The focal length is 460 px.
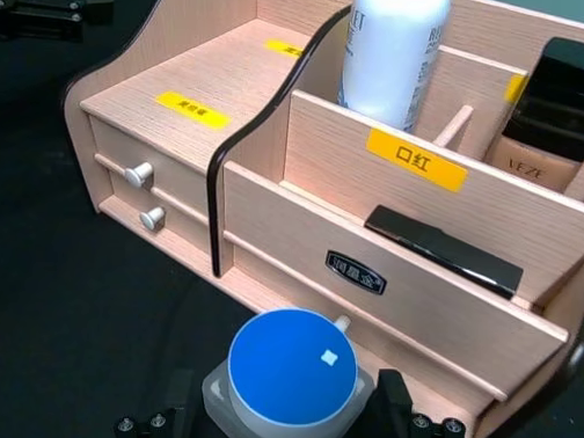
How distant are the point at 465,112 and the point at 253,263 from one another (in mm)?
142

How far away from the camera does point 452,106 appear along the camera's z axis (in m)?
0.261

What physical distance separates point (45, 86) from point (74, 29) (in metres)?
0.176

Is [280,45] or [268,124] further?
[280,45]

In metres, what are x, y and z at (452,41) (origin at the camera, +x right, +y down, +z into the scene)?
(0.100, -0.111, 0.294)

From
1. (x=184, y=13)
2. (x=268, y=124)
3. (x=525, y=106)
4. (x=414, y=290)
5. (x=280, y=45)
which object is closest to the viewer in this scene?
(x=414, y=290)

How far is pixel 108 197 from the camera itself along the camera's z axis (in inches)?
12.35

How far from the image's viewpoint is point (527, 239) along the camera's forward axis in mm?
212

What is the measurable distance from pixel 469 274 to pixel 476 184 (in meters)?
0.042

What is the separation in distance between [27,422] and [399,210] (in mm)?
214

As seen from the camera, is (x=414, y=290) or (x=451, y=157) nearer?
(x=414, y=290)

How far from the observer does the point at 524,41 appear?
27.1cm

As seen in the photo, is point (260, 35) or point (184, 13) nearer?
point (184, 13)

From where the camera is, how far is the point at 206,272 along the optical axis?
0.908 feet

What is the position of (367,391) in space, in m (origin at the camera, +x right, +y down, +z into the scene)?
(0.035, 0.079, 0.208)

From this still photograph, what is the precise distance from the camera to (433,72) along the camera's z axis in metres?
0.257

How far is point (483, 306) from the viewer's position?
175mm

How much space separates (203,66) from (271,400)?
22.1 centimetres

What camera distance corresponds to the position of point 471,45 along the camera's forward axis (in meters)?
0.289

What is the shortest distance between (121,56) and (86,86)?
0.029 metres

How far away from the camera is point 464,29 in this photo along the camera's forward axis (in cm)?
28.6

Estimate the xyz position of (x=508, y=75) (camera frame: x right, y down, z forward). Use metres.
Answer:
(0.108, -0.071, 0.237)

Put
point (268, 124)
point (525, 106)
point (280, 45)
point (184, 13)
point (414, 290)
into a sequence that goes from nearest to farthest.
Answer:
point (414, 290)
point (525, 106)
point (268, 124)
point (184, 13)
point (280, 45)
